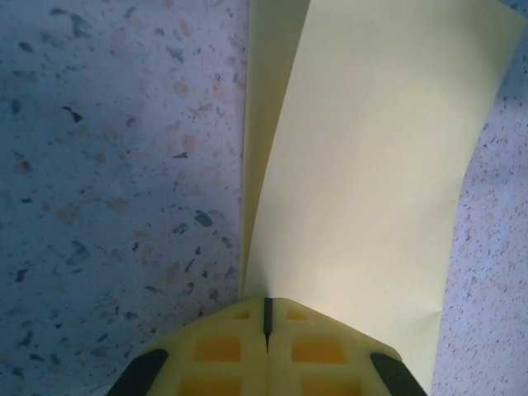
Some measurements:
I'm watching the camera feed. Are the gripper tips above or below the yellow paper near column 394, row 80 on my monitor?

Below.

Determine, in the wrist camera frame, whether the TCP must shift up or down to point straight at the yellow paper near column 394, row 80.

Up.

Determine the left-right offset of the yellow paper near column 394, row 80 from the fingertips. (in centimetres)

Right by 3.8 centimetres.

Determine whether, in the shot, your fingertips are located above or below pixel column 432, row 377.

Above.

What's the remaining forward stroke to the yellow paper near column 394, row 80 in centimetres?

About 3.5 centimetres.

